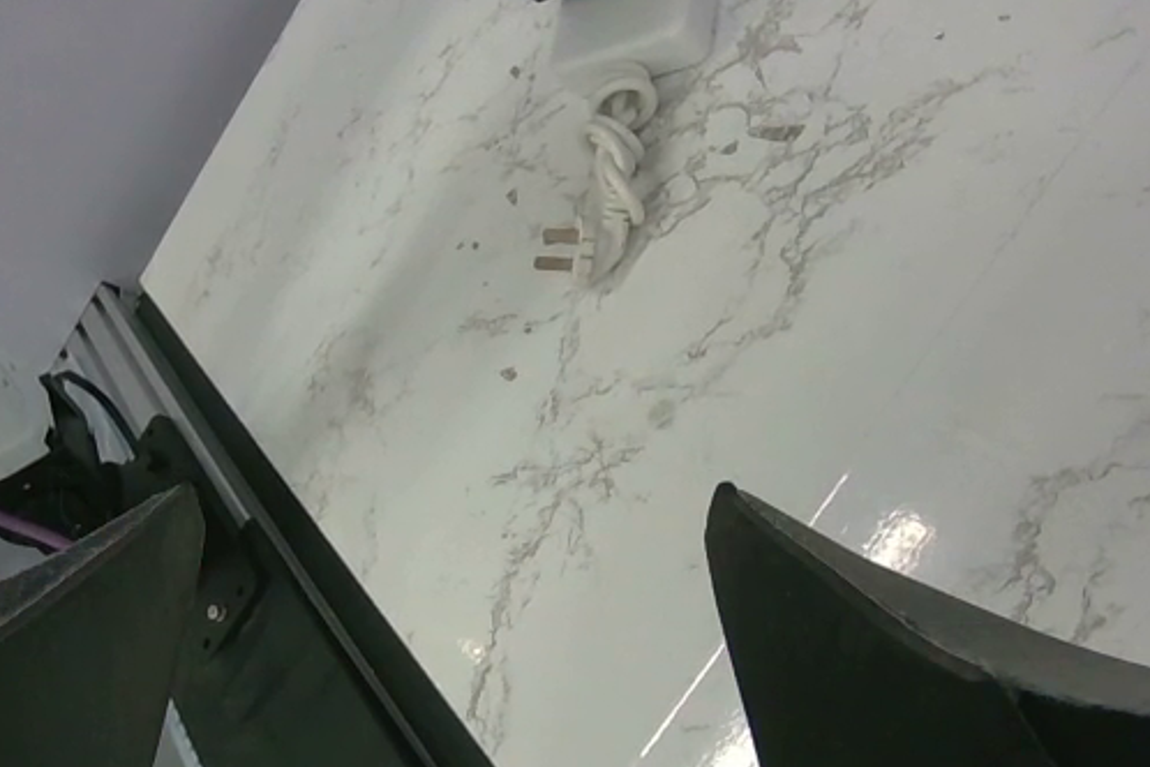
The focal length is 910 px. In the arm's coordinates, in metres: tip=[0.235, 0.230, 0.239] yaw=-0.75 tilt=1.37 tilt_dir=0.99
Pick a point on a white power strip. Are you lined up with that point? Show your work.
White power strip: pixel (633, 26)
Where the gripper would land if lowered straight down: (877, 666)
Error right in the picture ≈ -0.041 m
Error up in the picture ≈ 0.295 m
Picture right, in the arm's axes = (cos(yaw), sin(yaw)) = (cos(-0.75), sin(-0.75)) = (0.732, -0.682)
Picture up, in the arm's axes = (-sin(yaw), cos(yaw)) = (0.682, 0.732)
Move = error right · picture right + error up · picture up = -0.041 · (0.732, -0.682) + 0.295 · (0.682, 0.732) = (0.171, 0.244) m
New position = tip + move = (0.235, 0.230) + (0.171, 0.244) = (0.406, 0.474) m
Distance to move = √(0.171² + 0.244²) = 0.298 m
Lined up (within 0.02 m)? 0.298 ≥ 0.02, so no
